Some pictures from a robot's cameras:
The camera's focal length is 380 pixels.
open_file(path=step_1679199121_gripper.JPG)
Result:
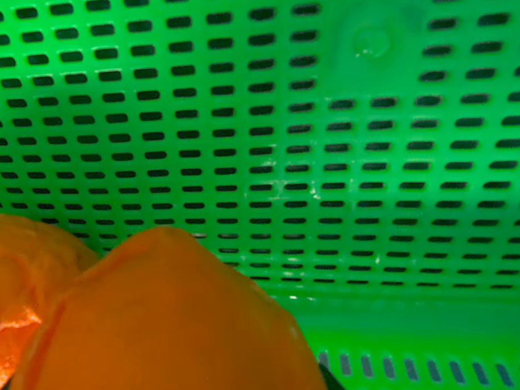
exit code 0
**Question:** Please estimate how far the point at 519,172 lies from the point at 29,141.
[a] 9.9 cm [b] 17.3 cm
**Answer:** b

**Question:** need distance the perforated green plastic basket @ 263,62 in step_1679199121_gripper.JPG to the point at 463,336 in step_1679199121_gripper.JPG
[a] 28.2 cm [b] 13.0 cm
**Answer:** b

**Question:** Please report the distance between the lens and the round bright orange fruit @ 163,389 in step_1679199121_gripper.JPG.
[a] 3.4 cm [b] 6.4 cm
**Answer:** b

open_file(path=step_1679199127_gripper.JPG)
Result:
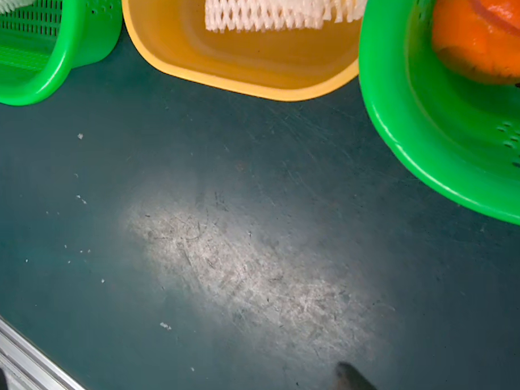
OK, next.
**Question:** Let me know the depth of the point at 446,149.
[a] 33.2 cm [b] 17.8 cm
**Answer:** b

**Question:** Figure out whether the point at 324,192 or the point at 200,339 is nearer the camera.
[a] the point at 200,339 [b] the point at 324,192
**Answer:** b

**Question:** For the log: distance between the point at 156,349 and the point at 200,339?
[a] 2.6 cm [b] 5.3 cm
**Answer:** b

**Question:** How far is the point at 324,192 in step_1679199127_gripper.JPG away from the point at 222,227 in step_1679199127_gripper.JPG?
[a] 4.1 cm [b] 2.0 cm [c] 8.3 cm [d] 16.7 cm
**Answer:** c

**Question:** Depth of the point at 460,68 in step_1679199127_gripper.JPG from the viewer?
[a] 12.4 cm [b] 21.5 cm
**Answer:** b

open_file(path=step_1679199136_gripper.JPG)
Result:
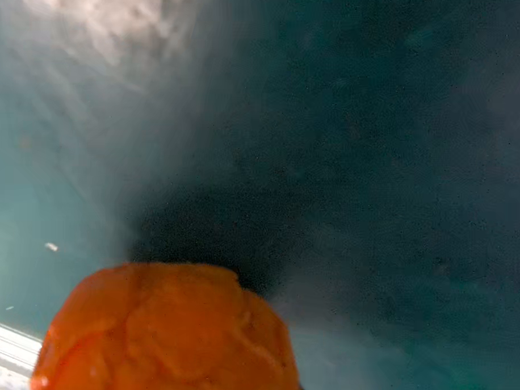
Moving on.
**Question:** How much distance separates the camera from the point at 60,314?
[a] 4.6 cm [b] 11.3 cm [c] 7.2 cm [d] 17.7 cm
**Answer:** c

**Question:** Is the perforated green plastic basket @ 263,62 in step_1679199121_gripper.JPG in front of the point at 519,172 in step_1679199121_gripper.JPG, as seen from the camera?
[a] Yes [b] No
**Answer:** a

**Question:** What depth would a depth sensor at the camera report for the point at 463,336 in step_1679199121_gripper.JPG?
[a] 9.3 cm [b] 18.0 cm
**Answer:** b

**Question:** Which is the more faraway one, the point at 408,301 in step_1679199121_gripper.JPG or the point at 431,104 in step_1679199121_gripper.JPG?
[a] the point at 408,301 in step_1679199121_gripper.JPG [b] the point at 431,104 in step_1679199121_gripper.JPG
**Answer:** a

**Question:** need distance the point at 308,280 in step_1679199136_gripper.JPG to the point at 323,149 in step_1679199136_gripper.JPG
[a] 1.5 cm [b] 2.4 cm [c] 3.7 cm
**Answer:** c

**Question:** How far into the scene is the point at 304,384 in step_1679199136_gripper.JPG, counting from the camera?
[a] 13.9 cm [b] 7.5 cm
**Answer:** a

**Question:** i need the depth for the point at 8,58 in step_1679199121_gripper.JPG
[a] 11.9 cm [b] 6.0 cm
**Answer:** a

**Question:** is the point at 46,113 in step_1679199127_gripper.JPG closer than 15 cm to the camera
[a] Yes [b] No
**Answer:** b

